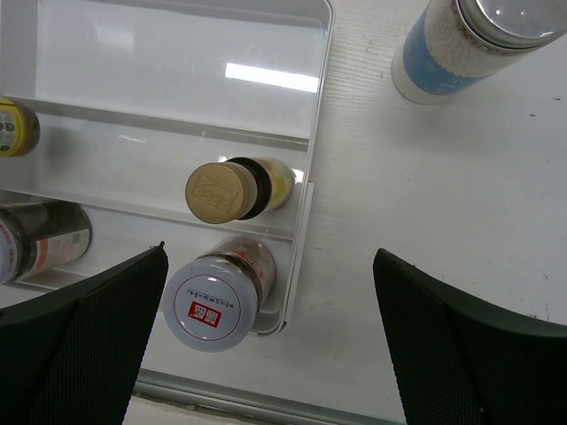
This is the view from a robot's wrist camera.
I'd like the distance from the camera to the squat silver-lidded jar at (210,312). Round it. The camera is separated from the squat silver-lidded jar at (210,312) by 0.22 m.
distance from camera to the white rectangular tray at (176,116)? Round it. The depth at the white rectangular tray at (176,116) is 0.30 m.
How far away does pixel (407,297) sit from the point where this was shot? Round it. Pixel (407,297) lies at roughly 0.11 m from the camera.
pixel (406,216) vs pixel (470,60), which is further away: Between pixel (406,216) and pixel (470,60), the object deeper in the scene is pixel (406,216).
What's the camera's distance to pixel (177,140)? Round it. The distance between the camera and pixel (177,140) comes out to 0.31 m.
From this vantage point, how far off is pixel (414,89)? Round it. The depth of pixel (414,89) is 0.26 m.
